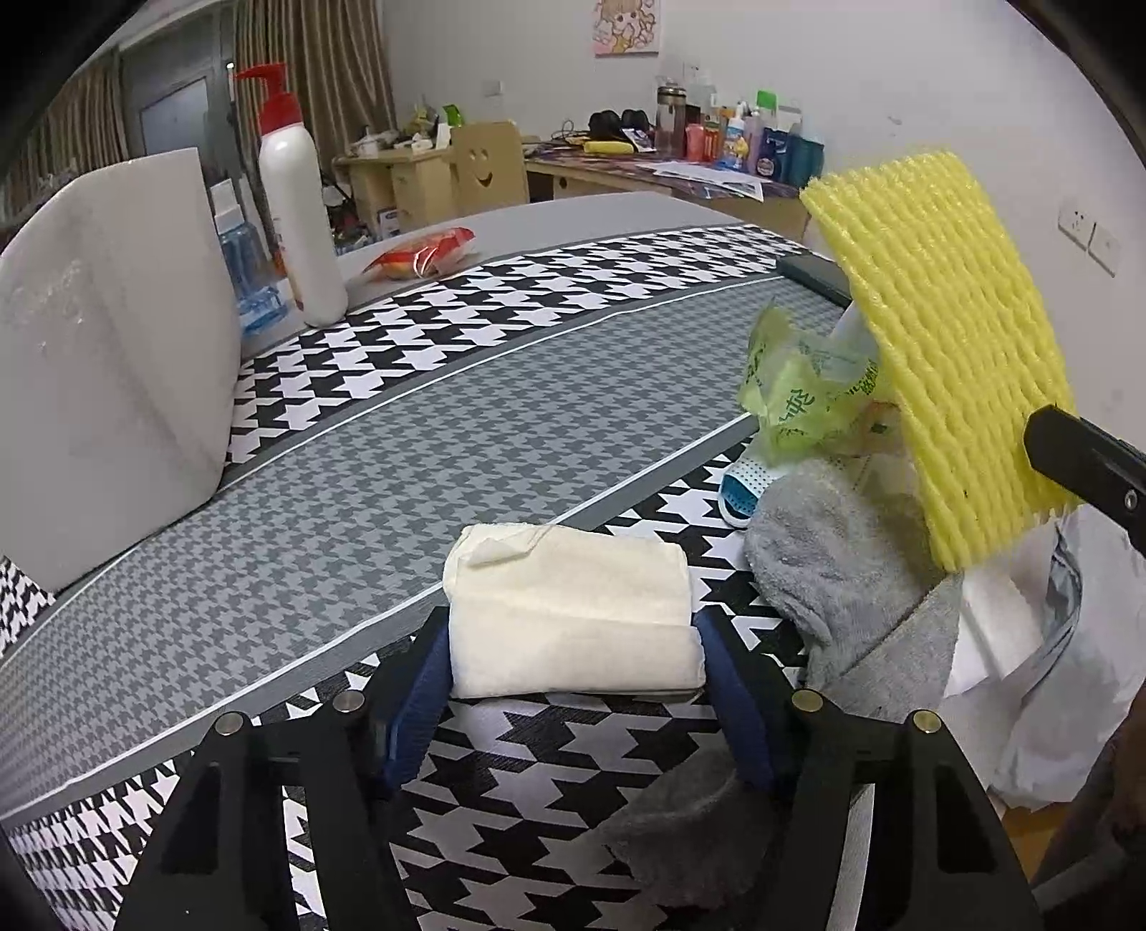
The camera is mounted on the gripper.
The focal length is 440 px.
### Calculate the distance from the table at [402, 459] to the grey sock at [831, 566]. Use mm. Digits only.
162

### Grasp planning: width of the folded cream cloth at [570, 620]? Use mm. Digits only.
44

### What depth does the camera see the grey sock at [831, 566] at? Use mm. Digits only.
116

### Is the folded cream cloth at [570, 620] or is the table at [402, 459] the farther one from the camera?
table

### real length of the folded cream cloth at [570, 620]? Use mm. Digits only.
66

